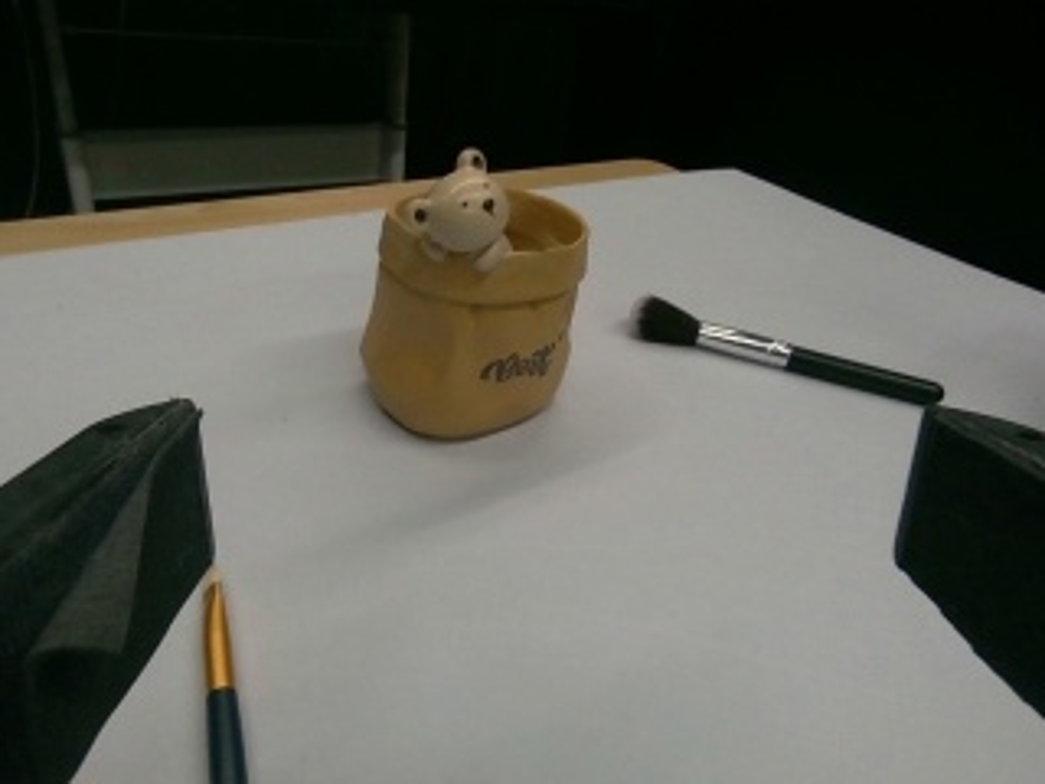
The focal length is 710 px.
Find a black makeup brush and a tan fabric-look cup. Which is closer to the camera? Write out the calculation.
Black makeup brush: at (667, 325), depth ≈ 35.6 cm
Tan fabric-look cup: at (465, 334), depth ≈ 24.9 cm
Comparison: 24.9 < 35.6
Closer to the camera: tan fabric-look cup
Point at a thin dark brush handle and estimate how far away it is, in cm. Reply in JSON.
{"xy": [840, 370], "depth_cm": 34.6}
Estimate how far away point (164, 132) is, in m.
1.520
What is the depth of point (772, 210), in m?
0.576
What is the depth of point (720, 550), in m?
0.244
